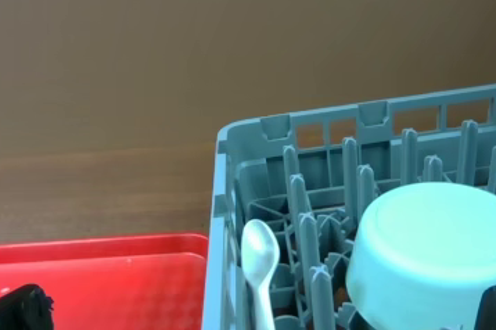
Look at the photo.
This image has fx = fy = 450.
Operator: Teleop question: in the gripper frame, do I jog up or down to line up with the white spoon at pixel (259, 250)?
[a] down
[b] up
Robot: [a] down
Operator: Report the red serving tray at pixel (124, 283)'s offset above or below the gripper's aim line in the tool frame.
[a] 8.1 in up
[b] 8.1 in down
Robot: [b] 8.1 in down
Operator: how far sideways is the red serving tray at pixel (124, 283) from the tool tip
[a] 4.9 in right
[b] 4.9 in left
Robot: [b] 4.9 in left
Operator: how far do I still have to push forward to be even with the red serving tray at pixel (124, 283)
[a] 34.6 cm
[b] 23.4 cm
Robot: [b] 23.4 cm
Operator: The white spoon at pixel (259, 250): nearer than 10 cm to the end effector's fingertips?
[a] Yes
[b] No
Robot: [b] No
